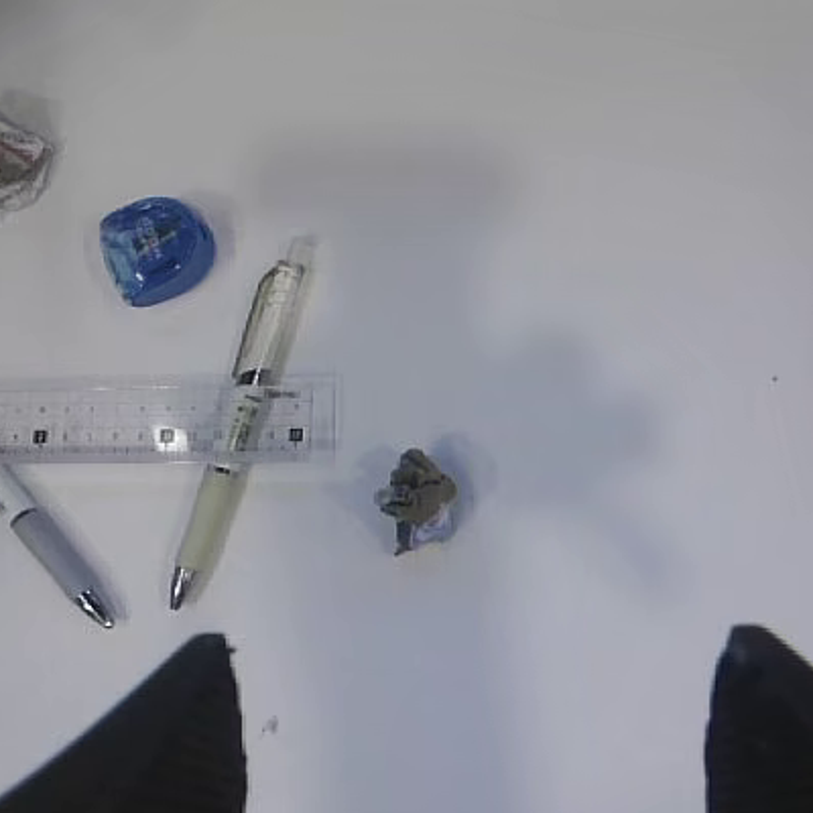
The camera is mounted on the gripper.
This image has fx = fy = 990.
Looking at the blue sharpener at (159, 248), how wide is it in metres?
0.041 m
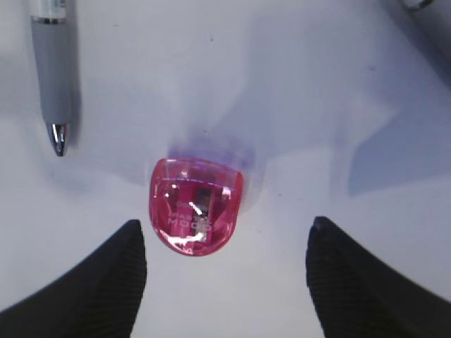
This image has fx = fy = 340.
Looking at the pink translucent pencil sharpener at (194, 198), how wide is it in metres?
0.036 m
